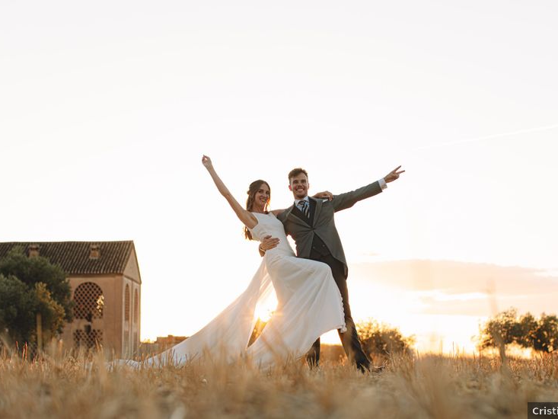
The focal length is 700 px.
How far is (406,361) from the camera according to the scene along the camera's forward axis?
643 centimetres

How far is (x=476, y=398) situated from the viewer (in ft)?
14.1

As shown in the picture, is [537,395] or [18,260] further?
[18,260]

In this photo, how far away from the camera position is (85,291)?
188 feet

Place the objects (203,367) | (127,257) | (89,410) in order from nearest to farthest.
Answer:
1. (89,410)
2. (203,367)
3. (127,257)

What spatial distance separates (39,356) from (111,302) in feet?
169

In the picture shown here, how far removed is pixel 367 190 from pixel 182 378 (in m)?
4.43

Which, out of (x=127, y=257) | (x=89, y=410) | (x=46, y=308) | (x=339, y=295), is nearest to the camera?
(x=89, y=410)

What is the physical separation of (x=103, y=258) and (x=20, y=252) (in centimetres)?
864

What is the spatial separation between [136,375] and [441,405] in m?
2.66

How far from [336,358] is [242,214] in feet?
8.94

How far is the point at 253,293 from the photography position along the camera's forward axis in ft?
31.2

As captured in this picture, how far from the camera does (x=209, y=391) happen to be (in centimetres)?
417

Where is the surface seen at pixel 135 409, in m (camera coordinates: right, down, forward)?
(-0.80, 1.12, 3.95)

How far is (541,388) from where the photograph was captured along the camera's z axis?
515 cm

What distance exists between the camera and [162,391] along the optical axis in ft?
15.4

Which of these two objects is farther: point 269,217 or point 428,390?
point 269,217

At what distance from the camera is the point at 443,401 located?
350cm

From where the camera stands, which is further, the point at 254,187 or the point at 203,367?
the point at 254,187

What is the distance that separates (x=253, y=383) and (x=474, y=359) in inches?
130

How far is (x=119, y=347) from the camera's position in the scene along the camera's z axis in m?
53.2

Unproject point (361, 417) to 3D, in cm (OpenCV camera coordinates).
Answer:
(41, 102, 342)

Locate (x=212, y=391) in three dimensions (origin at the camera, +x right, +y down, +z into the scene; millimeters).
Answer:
(-393, 1084, 4182)
